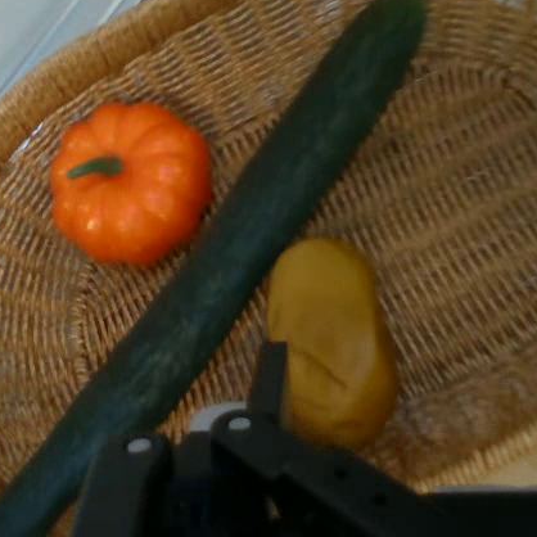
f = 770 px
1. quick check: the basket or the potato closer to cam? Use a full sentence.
For the basket versus the potato, closer to the camera is the potato.
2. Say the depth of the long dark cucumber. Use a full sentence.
The long dark cucumber sits 0.35 m from the camera.
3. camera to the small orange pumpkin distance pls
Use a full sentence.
The depth of the small orange pumpkin is 0.37 m.
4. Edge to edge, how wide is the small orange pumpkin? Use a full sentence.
Measured across, the small orange pumpkin comes to 0.08 m.
